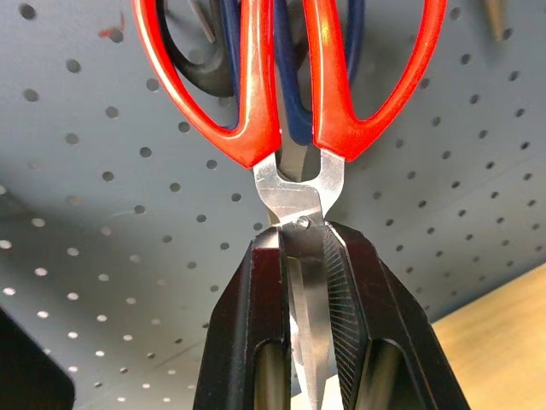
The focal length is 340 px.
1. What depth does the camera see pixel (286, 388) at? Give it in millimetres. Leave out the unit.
63
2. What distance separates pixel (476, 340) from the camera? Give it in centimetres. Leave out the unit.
26
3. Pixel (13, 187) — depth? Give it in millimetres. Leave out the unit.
190
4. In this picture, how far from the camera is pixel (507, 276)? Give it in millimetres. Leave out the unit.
307
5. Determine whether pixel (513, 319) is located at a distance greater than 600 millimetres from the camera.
No
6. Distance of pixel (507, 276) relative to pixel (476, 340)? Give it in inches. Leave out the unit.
3
